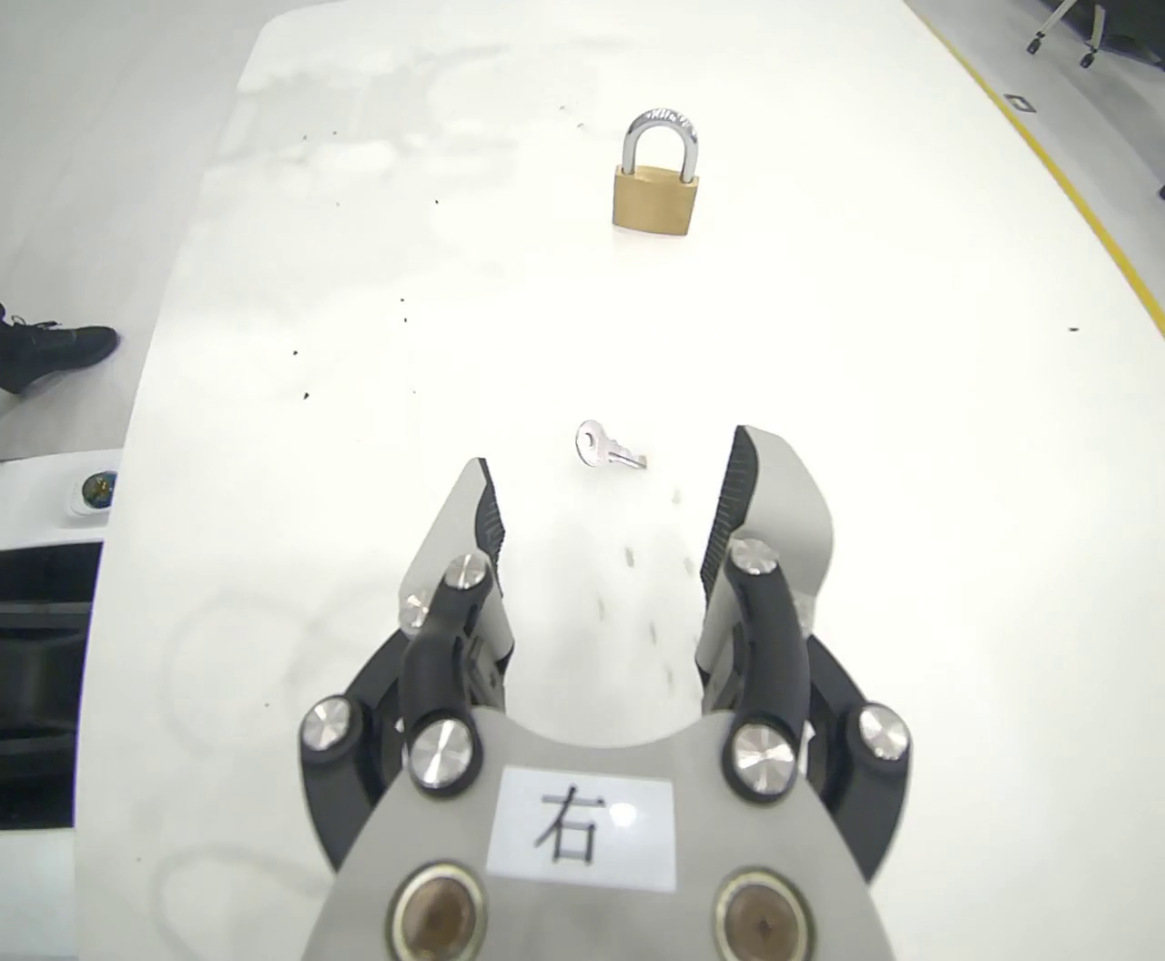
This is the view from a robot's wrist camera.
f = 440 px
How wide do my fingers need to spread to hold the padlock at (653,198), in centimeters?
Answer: Roughly 4.1 cm.
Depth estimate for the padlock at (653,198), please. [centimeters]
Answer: Its depth is about 23.7 cm.
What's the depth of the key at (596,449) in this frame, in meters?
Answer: Maybe 0.197 m.
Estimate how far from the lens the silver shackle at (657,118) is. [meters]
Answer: About 0.202 m.
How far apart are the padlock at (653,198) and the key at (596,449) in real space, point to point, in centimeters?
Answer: ~14.7 cm
